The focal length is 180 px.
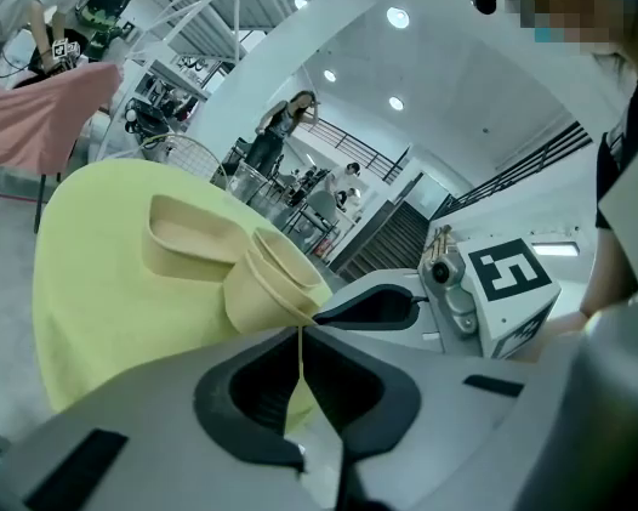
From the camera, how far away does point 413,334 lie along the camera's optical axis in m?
0.14

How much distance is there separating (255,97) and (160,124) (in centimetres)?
65.2

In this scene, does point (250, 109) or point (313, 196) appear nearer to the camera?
point (250, 109)

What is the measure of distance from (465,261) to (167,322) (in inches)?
11.08

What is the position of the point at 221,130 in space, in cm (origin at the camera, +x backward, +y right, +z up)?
(-91.6, -62.0, 80.2)

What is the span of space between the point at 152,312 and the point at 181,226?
15.6 centimetres

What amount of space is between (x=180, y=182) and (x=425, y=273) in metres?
0.50

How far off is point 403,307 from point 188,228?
31.6 centimetres

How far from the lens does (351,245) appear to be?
102.29 inches

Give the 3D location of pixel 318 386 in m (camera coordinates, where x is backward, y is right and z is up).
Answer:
(-0.088, 0.001, -0.070)

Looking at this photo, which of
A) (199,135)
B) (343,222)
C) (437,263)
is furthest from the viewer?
(343,222)

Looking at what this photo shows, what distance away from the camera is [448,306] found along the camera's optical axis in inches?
5.30

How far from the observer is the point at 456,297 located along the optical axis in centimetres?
13.4

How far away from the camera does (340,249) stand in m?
2.61

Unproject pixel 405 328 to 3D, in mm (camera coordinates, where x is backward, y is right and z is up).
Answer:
(-141, 71, -60)

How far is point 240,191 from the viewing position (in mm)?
445

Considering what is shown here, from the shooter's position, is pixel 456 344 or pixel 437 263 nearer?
pixel 456 344

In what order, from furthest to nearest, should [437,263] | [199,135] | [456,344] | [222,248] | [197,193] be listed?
[199,135]
[197,193]
[222,248]
[437,263]
[456,344]

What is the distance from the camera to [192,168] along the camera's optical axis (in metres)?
0.96

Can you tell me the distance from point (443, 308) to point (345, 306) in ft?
0.28

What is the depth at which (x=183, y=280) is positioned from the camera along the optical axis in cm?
19.0

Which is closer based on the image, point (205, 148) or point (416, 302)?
point (416, 302)

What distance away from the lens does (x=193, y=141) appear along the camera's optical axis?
826mm
